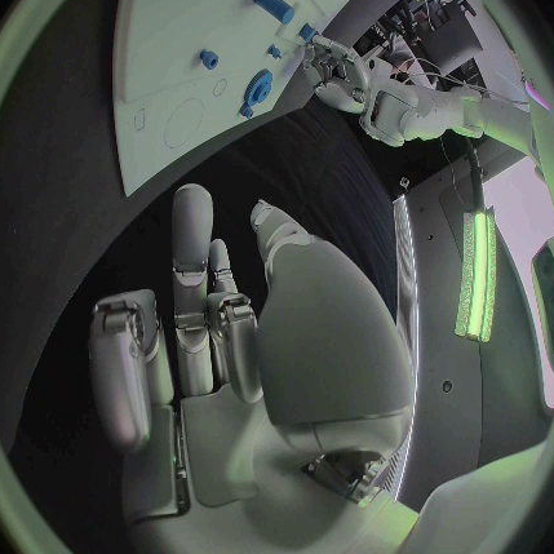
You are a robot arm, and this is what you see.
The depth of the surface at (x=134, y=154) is 5.6 in.
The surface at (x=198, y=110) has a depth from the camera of 7.4 in.
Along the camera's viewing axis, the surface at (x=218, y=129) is 10.6 in out.
